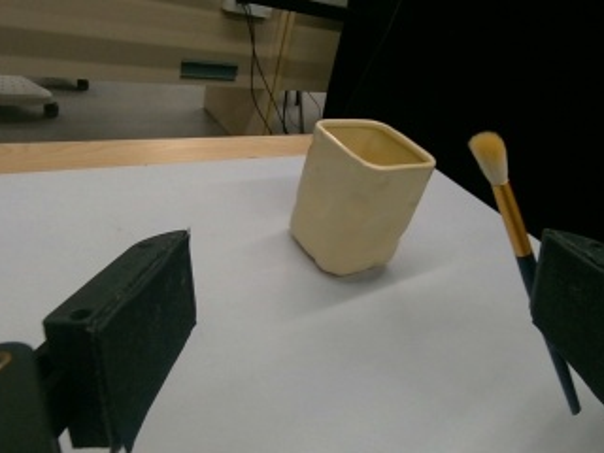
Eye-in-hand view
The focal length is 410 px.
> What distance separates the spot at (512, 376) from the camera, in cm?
29.8 cm
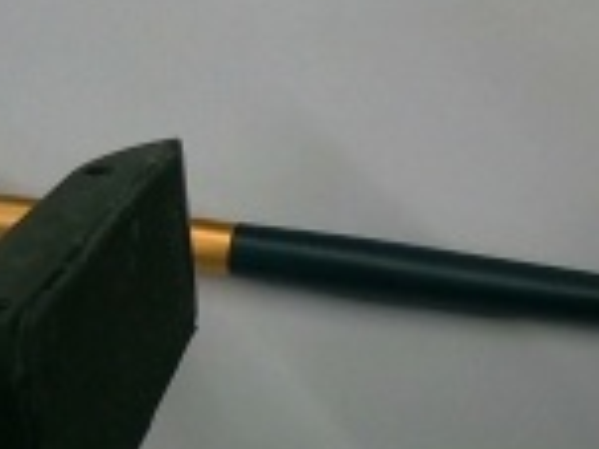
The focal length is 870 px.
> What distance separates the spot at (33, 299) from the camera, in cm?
6.7 cm
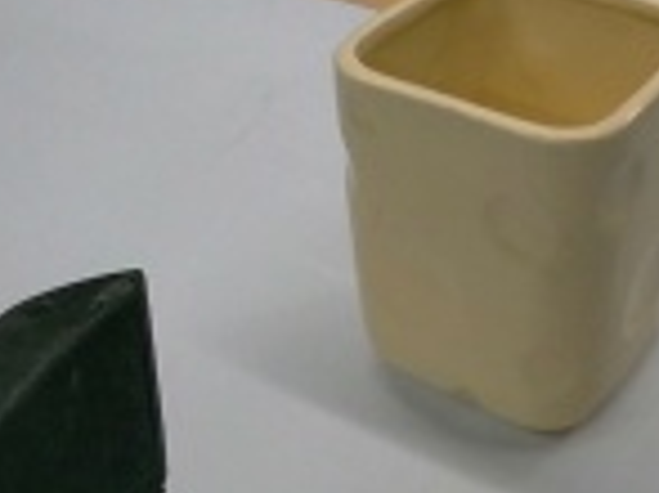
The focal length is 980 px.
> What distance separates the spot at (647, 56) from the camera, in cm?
26.4 cm
